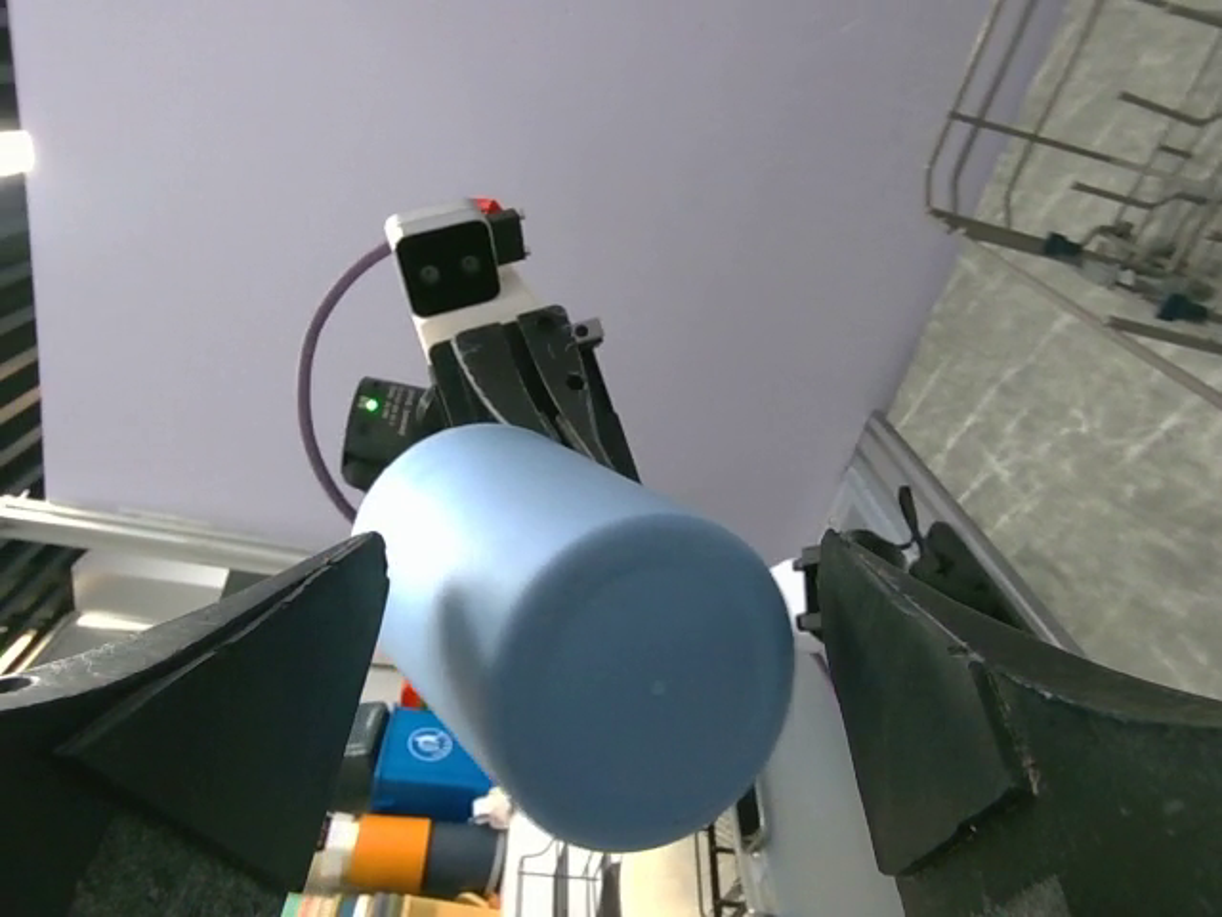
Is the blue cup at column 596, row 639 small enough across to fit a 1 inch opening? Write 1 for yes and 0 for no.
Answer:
0
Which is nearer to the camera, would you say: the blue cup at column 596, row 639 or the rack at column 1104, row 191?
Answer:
The blue cup
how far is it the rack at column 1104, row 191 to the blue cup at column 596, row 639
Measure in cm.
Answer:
59.0 centimeters
